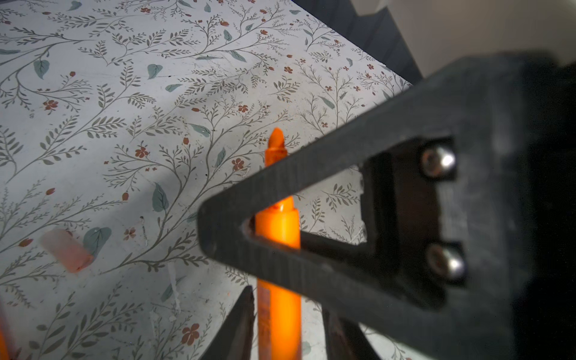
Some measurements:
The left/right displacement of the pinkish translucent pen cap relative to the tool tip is 19.3cm to the left.
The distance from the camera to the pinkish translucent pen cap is 17.1cm.
